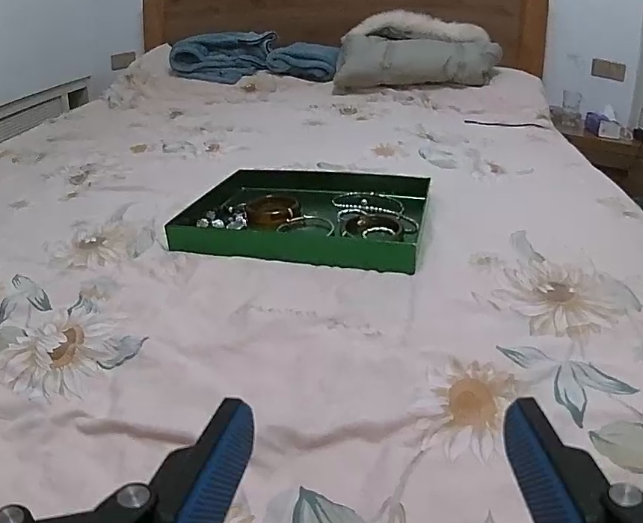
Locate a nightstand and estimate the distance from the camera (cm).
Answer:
(614, 150), 143.3 cm

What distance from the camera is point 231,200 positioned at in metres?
0.68

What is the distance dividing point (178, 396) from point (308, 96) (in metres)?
1.31

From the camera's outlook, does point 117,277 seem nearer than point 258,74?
Yes

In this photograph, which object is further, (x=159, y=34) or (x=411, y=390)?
(x=159, y=34)

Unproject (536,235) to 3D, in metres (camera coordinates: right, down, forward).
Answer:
(0.269, -0.035, 0.533)

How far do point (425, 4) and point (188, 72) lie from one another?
3.273 ft

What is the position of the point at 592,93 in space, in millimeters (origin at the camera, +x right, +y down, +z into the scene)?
(1179, -772, 1690)

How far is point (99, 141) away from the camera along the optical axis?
1.13m

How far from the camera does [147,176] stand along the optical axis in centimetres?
79.6

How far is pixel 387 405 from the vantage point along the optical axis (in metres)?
0.31

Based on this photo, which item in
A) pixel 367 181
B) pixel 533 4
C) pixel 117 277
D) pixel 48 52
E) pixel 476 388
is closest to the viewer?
pixel 476 388

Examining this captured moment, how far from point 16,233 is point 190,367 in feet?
1.57

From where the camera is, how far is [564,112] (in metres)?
1.62

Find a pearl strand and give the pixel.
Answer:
(371,203)

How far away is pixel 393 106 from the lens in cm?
130.7

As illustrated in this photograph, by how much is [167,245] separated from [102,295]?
0.12m

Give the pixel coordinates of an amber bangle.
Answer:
(272,211)

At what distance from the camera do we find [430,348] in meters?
0.36

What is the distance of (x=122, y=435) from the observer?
297mm

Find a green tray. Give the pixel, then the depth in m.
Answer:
[296, 250], 0.496 m
